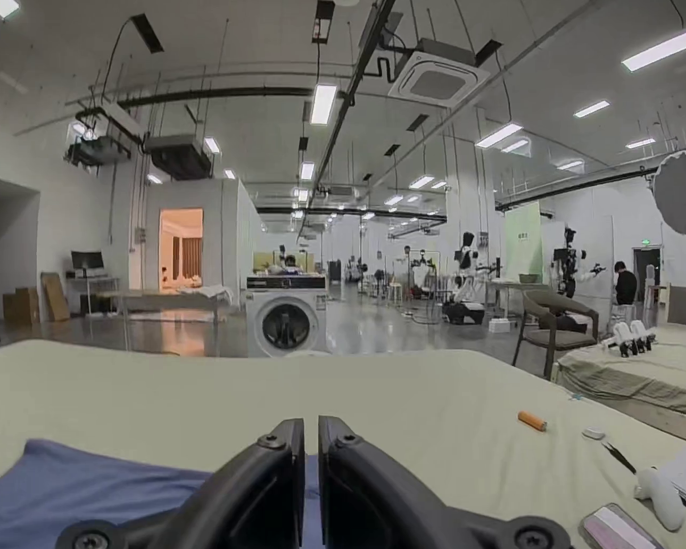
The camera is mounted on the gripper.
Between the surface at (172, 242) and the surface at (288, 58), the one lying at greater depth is the surface at (172, 242).
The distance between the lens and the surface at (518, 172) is 963 cm.
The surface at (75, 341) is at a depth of 278 cm.
